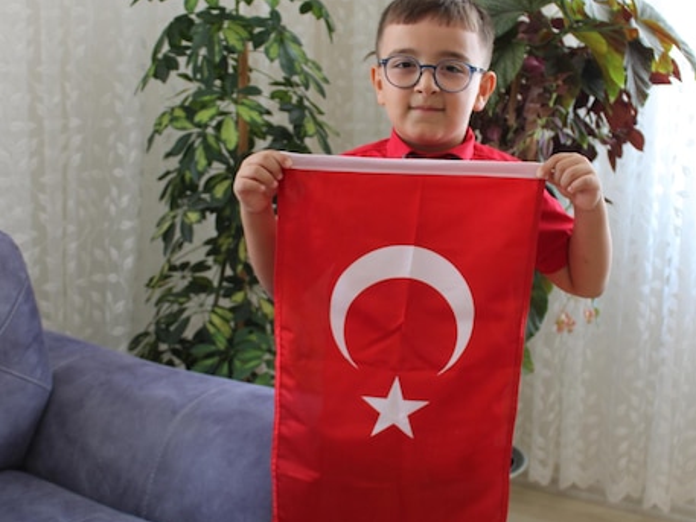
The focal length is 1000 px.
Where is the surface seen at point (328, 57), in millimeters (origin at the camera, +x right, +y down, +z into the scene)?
(-62, -642, 3140)

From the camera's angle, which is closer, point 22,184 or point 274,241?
point 274,241

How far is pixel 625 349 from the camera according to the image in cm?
272

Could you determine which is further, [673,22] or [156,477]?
[673,22]

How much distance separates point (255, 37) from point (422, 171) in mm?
1188

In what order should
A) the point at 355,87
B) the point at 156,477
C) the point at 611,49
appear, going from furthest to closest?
the point at 355,87 → the point at 611,49 → the point at 156,477

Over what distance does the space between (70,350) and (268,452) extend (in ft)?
2.02

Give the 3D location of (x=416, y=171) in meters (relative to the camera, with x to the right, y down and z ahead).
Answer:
(0.09, -0.12, 1.35)

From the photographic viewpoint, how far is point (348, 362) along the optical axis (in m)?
1.39

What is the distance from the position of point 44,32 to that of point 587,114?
134cm

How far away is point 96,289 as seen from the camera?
2.71 m

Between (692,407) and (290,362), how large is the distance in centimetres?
158

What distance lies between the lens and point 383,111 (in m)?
3.02

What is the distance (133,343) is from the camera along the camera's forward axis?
2645 millimetres

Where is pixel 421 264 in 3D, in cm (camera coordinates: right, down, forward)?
(10, 0, 136)

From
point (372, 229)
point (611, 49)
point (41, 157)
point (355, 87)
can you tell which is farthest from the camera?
point (355, 87)

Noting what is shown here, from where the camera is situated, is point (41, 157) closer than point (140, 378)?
No

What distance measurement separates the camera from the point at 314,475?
1412 millimetres

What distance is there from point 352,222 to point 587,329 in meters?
1.54

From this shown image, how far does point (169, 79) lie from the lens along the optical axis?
283cm

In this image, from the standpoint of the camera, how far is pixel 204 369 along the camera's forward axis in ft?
8.03

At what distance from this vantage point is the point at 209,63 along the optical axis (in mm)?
2393

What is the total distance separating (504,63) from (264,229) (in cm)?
93
